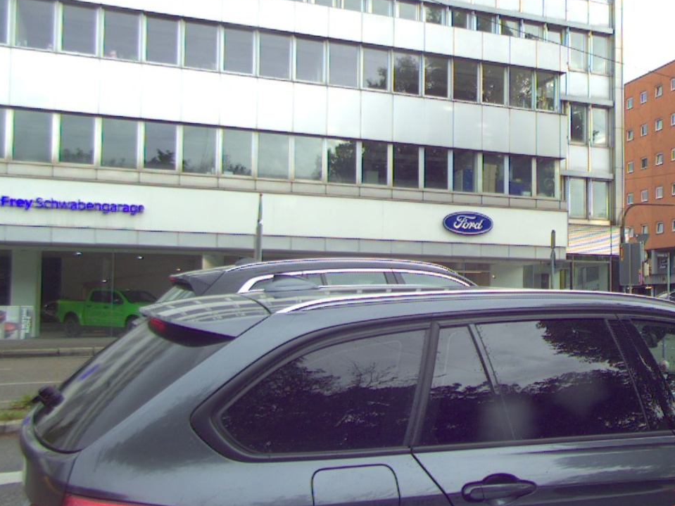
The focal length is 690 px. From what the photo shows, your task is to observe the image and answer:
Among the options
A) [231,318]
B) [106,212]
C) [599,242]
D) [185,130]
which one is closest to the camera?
[231,318]

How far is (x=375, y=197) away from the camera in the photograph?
2603 cm

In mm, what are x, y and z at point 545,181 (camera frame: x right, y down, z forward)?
(8696, -2876, 28122)

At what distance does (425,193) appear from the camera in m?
26.5

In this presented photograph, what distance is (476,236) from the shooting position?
26.8 m

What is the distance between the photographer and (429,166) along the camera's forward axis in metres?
33.6

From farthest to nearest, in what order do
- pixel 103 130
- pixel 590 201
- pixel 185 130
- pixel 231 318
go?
pixel 590 201, pixel 185 130, pixel 103 130, pixel 231 318

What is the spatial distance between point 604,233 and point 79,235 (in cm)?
2248

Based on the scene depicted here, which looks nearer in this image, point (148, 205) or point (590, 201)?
point (148, 205)

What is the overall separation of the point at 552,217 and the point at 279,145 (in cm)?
1134

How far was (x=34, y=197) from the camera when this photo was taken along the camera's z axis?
23.6 metres

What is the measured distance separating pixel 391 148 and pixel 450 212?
495 centimetres

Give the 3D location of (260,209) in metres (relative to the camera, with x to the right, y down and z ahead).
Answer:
(-2.60, -1.46, 25.09)

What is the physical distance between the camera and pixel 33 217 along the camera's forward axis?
23.6 meters

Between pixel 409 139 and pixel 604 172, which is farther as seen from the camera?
pixel 604 172

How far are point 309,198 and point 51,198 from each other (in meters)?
8.14

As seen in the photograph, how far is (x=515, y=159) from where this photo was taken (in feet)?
97.4

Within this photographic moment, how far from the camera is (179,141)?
2776 centimetres

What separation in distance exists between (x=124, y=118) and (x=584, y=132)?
2050 centimetres

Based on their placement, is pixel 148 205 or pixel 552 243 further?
pixel 552 243

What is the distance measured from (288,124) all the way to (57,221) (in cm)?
809

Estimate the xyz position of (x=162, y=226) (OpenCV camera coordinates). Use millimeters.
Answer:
(-5662, -809, 24406)

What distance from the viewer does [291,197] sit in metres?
25.4
